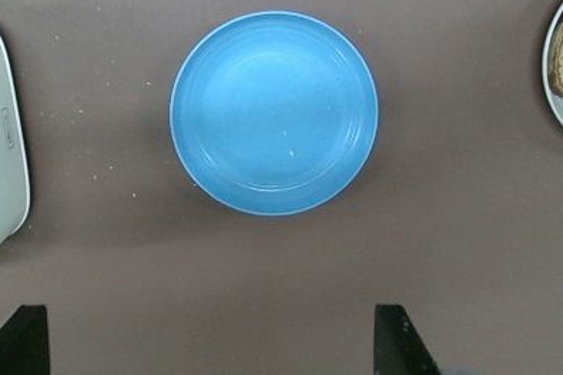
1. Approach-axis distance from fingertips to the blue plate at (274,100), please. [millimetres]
379 millimetres
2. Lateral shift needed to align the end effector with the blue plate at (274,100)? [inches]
right 1.4 inches
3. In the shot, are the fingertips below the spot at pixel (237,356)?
no
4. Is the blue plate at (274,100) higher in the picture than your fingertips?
yes
